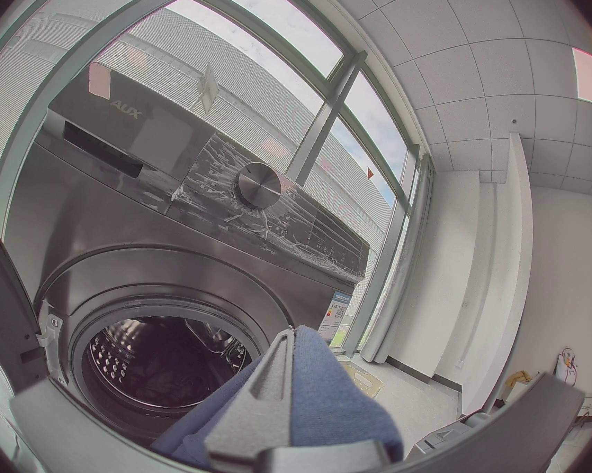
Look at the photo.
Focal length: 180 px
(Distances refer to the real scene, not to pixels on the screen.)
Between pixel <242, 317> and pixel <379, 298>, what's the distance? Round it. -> 206 centimetres.
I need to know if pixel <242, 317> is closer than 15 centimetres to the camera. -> No.
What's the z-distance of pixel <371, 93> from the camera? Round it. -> 147 centimetres.
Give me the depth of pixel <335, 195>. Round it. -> 138 centimetres.
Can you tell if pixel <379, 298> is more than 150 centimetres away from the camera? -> Yes.
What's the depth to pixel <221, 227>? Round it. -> 20 centimetres.
